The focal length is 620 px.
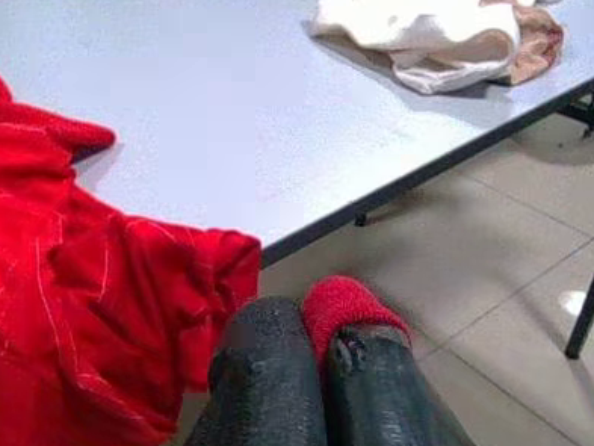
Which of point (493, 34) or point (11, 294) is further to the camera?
point (493, 34)

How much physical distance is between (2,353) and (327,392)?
24.9 centimetres

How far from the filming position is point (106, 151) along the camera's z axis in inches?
18.77

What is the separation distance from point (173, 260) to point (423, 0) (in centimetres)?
41.5

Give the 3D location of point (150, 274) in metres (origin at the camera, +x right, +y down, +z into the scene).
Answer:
(-0.076, 0.027, 0.310)

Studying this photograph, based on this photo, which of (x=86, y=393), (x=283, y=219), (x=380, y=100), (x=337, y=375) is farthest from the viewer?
(x=380, y=100)

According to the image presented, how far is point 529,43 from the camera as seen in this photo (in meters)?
0.581

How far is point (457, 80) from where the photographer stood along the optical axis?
1.769ft

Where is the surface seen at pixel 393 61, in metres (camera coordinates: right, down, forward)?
(0.089, -0.149, 0.586)

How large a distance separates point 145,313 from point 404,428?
27.1 centimetres

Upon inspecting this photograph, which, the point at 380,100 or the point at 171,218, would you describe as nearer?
the point at 171,218

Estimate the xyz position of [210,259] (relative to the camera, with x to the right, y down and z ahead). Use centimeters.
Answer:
(-4.5, 1.9, 31.4)

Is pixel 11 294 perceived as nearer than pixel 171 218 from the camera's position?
Yes

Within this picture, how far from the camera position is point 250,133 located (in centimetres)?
49.7

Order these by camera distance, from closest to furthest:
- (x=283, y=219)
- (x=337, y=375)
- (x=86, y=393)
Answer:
(x=337, y=375)
(x=86, y=393)
(x=283, y=219)

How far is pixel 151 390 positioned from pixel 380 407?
0.290 meters

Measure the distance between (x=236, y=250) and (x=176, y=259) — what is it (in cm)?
3.3

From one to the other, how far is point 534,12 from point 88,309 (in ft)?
1.656

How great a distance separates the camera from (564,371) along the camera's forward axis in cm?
122.9

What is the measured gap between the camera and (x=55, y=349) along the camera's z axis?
28.0 cm

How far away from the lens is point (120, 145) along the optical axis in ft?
1.593

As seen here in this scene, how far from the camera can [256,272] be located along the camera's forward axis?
0.350m

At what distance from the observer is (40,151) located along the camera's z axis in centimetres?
41.3
